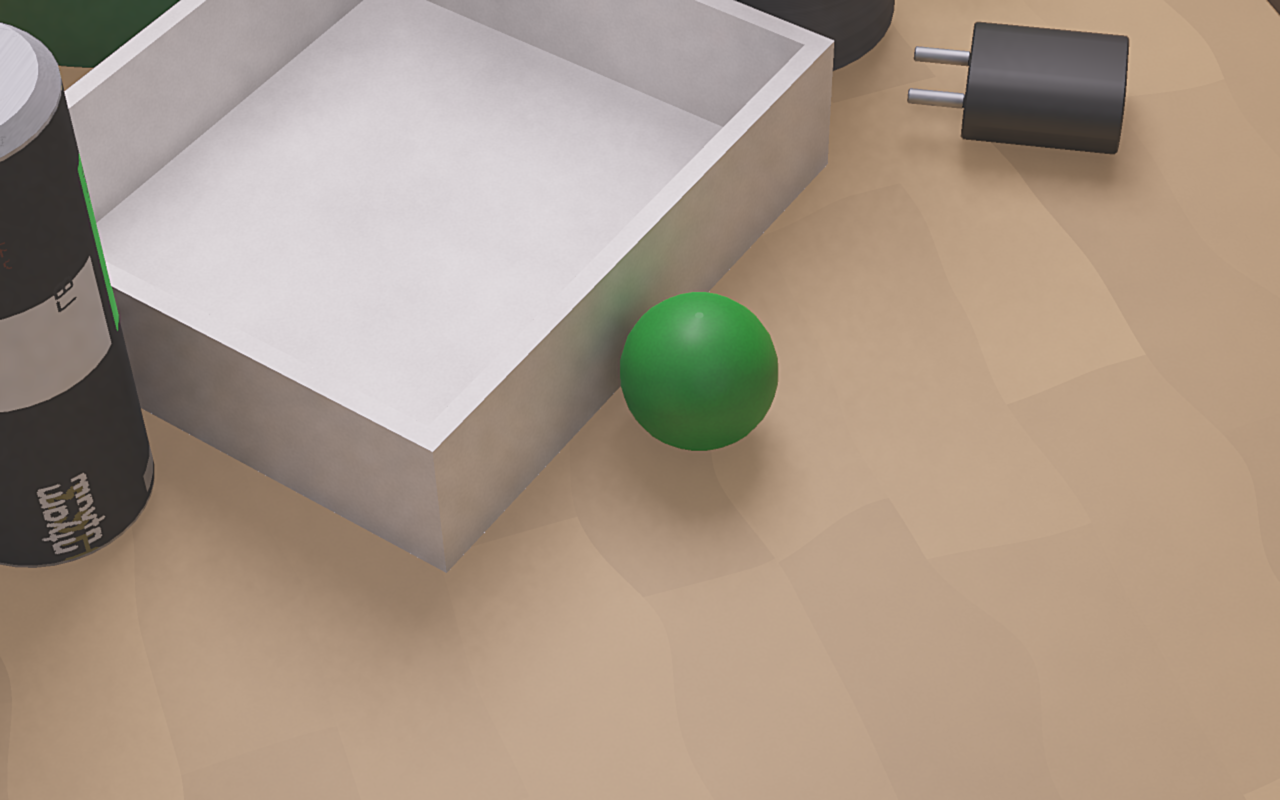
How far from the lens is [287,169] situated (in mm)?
699

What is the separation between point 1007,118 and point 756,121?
84 mm

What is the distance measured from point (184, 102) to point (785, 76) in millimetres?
171

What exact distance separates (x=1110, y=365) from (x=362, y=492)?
198 mm

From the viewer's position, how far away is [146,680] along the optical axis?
1.908 feet

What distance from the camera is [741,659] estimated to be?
0.58m

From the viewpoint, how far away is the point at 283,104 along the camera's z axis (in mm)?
719

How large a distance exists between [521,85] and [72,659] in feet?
0.75

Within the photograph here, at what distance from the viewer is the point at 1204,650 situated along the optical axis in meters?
0.58

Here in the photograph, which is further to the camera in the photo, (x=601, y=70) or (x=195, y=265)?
(x=601, y=70)

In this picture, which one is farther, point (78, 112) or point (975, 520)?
point (78, 112)

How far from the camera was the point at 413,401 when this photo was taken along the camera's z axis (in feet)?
2.09

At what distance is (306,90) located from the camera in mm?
723

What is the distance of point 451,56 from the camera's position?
0.73 meters

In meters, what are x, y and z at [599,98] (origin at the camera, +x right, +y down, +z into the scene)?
(-0.012, -0.087, 0.718)

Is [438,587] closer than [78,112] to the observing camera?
Yes

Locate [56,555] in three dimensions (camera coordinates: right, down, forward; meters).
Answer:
(-0.141, 0.038, 0.598)
